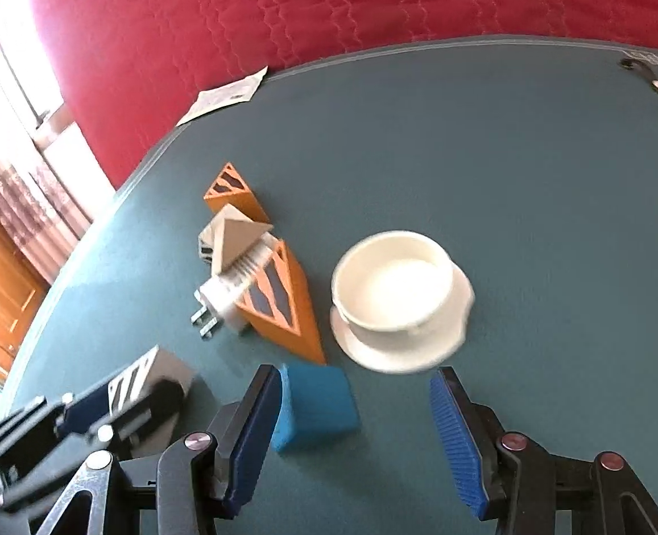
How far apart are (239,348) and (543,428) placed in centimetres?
14.5

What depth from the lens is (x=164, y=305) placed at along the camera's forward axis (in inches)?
8.59

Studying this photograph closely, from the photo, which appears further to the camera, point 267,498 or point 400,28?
point 400,28

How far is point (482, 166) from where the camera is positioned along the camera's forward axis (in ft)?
0.663

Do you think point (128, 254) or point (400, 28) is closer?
point (128, 254)

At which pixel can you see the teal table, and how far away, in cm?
[580, 238], 14.5 cm

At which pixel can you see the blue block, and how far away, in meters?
[316,408], 0.125 meters

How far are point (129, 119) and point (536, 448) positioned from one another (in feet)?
2.777

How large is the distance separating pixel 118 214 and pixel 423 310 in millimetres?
379

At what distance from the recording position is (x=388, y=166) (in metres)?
0.232

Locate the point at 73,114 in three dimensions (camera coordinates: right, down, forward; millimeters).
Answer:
(-665, -398, 664)

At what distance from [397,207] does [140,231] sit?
9.64 inches

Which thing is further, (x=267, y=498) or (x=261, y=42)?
(x=261, y=42)

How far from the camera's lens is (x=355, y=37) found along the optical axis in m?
0.428

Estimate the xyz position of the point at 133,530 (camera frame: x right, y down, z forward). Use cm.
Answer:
(-4.7, 6.0, 5.5)

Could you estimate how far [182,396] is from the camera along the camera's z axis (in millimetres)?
152

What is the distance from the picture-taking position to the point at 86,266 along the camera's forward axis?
310 millimetres

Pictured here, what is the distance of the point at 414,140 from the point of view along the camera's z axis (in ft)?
0.796

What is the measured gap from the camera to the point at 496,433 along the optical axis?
2.91 inches
